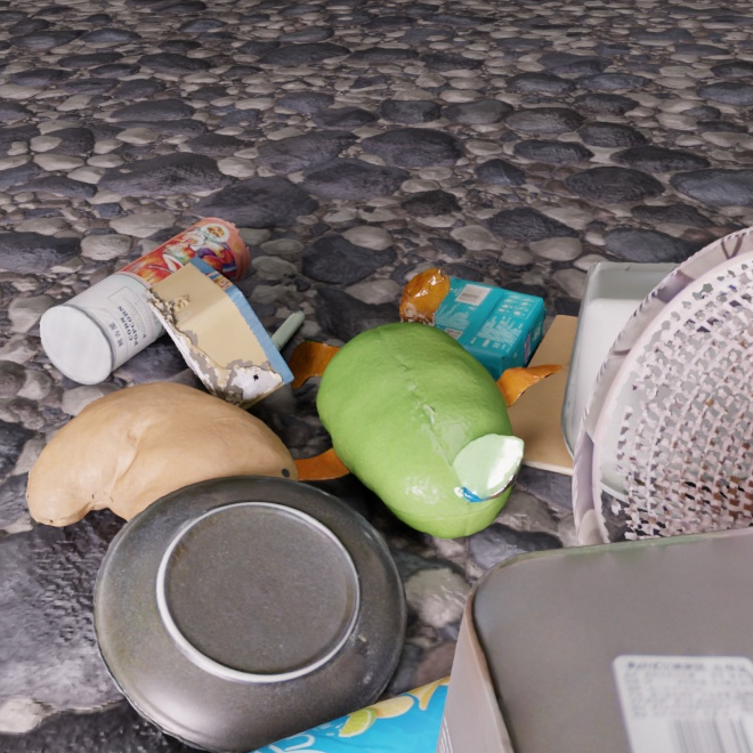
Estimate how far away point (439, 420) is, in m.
0.708
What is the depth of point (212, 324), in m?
0.786
